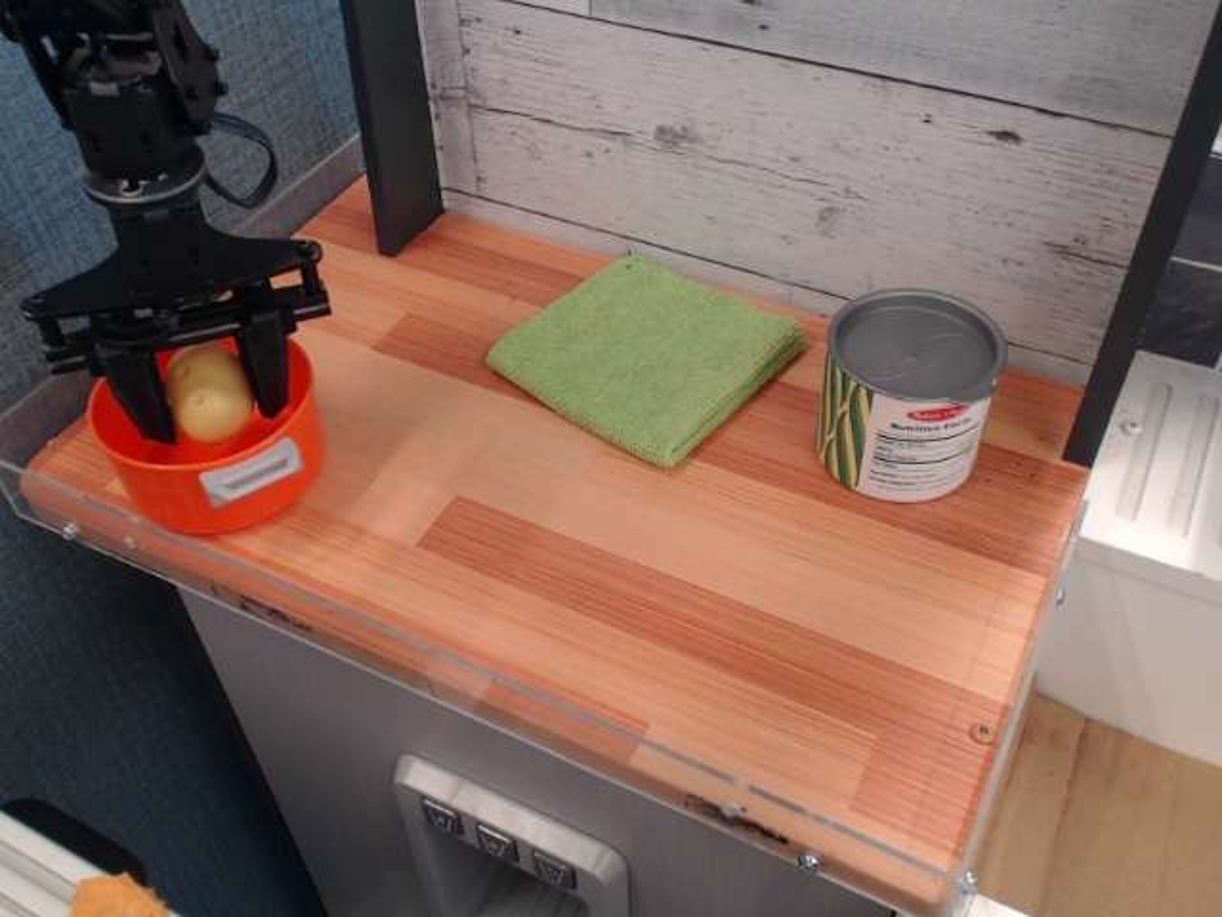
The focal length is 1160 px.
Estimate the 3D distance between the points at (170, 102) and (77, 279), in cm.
8.3
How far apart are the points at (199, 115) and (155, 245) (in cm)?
4.8
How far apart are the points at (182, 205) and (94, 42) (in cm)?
5.5
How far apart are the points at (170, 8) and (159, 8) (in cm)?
1.0
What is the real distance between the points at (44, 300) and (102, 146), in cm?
6.8
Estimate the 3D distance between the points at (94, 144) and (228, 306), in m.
0.082
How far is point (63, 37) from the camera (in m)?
0.365
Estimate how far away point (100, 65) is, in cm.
35.9
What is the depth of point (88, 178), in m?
0.376
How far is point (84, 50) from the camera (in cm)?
36.6
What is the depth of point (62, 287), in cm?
40.8
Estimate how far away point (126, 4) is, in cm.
31.9
